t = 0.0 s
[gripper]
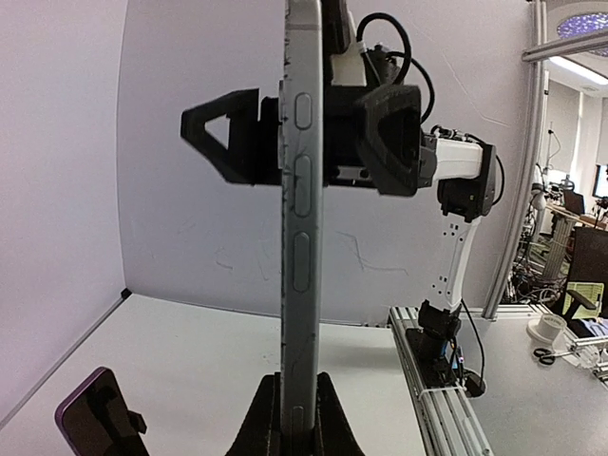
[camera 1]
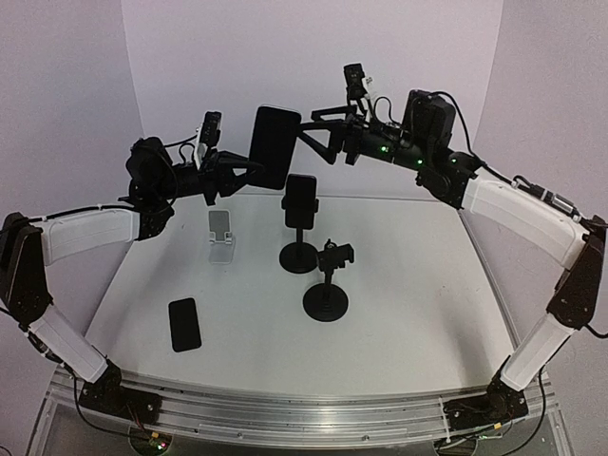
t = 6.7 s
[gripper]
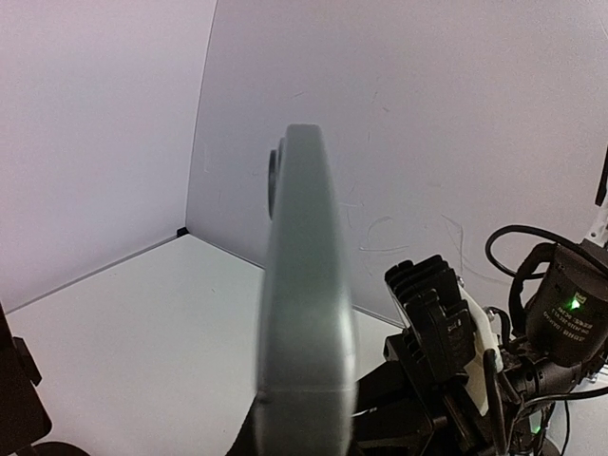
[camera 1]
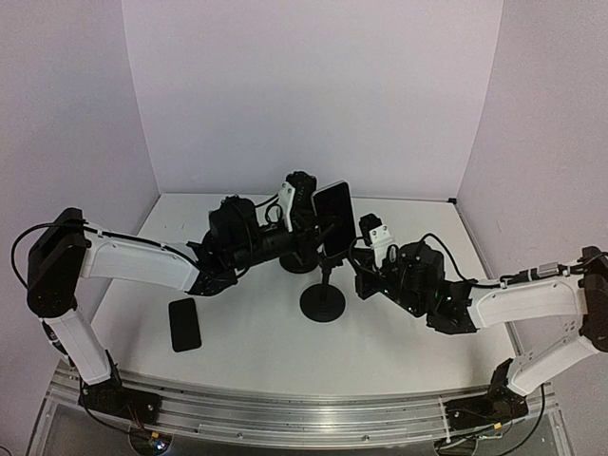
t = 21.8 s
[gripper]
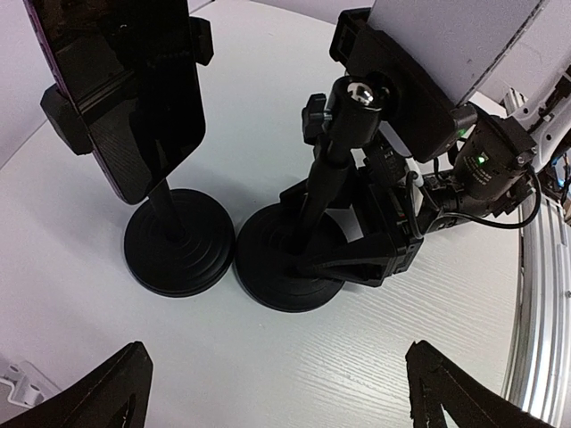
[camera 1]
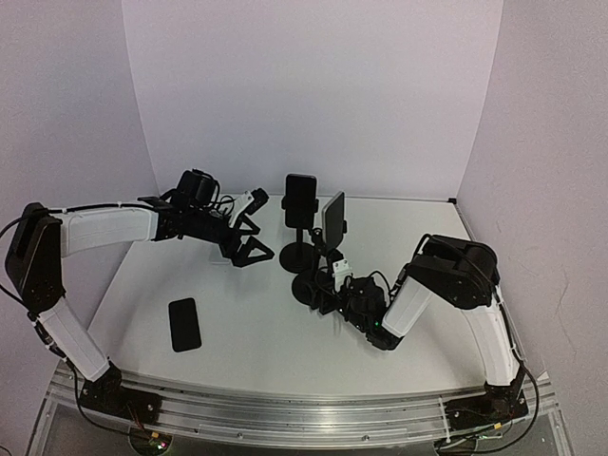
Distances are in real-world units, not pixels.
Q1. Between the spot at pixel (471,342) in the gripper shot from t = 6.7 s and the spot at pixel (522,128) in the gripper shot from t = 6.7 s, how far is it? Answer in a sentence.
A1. Between the spot at pixel (522,128) in the gripper shot from t = 6.7 s and the spot at pixel (471,342) in the gripper shot from t = 6.7 s, the distance is 514 millimeters.

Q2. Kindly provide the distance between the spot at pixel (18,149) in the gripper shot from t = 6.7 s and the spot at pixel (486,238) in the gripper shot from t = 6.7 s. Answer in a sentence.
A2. The actual distance between the spot at pixel (18,149) in the gripper shot from t = 6.7 s and the spot at pixel (486,238) in the gripper shot from t = 6.7 s is close to 803 millimeters.

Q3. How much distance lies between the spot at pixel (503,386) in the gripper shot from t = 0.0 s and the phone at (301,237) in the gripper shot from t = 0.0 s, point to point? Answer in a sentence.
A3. Taking depth into account, the spot at pixel (503,386) in the gripper shot from t = 0.0 s and the phone at (301,237) in the gripper shot from t = 0.0 s are 740 millimeters apart.

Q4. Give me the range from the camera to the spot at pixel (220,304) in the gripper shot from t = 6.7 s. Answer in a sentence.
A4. From the lens, the spot at pixel (220,304) in the gripper shot from t = 6.7 s is about 559 millimeters away.

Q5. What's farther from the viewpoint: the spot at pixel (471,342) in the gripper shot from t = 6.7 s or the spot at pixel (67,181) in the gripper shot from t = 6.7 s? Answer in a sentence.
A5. Of the spot at pixel (471,342) in the gripper shot from t = 6.7 s and the spot at pixel (67,181) in the gripper shot from t = 6.7 s, the more distant from the viewpoint is the spot at pixel (67,181) in the gripper shot from t = 6.7 s.

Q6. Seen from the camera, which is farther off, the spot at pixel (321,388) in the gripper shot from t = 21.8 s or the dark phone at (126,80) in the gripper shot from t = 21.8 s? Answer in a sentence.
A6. Between the spot at pixel (321,388) in the gripper shot from t = 21.8 s and the dark phone at (126,80) in the gripper shot from t = 21.8 s, the object deeper in the scene is the spot at pixel (321,388) in the gripper shot from t = 21.8 s.

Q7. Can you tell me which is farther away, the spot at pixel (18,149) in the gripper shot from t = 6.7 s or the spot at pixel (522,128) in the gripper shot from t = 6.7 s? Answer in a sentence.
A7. As for the spot at pixel (18,149) in the gripper shot from t = 6.7 s and the spot at pixel (522,128) in the gripper shot from t = 6.7 s, the farther away is the spot at pixel (522,128) in the gripper shot from t = 6.7 s.

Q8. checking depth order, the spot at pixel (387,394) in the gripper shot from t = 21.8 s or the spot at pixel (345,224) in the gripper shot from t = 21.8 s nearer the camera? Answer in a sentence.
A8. Between the spot at pixel (387,394) in the gripper shot from t = 21.8 s and the spot at pixel (345,224) in the gripper shot from t = 21.8 s, the lens is nearest to the spot at pixel (387,394) in the gripper shot from t = 21.8 s.

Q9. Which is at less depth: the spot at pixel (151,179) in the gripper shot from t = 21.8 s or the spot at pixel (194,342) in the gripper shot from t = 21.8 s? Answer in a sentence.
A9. Of the spot at pixel (151,179) in the gripper shot from t = 21.8 s and the spot at pixel (194,342) in the gripper shot from t = 21.8 s, nearest the camera position is the spot at pixel (151,179) in the gripper shot from t = 21.8 s.

